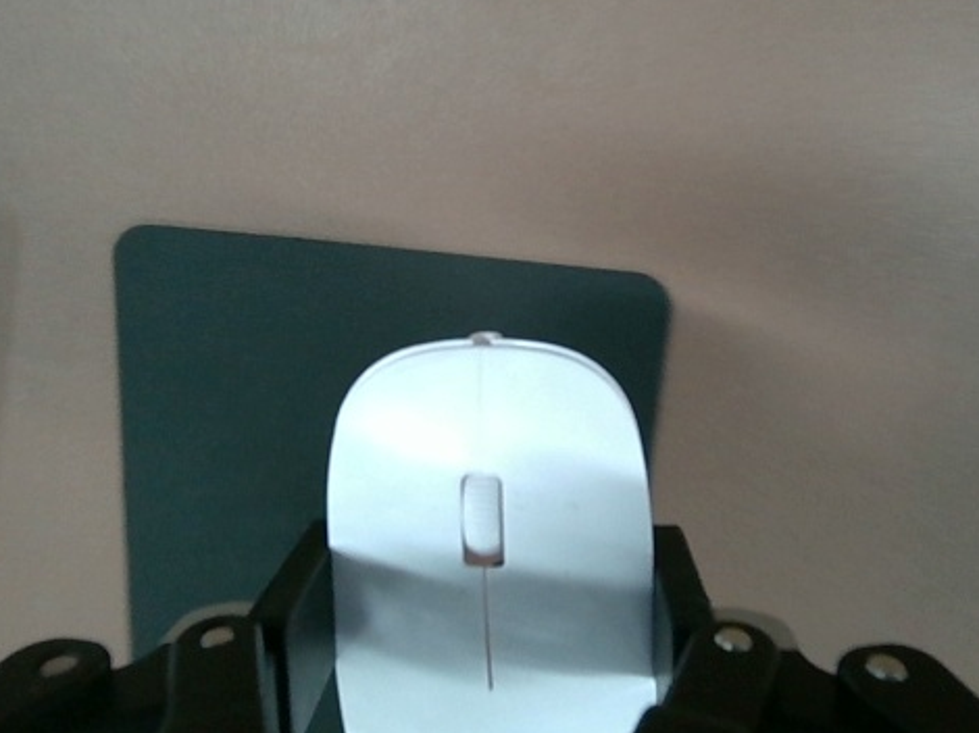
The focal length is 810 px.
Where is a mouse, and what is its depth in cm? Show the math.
Location: (490, 490)
Endpoints: (334, 558), (653, 553)
Apparent span = sqrt((653 - 334)^2 + (558 - 553)^2) = 319 px
Real span: about 5.5 cm
Distance from the camera = focal length * real span / apparent span = 810 * 5.5 / 319 = 14.0 cm
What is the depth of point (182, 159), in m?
0.227
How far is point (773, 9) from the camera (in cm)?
21.0
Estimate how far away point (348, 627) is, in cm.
14.0
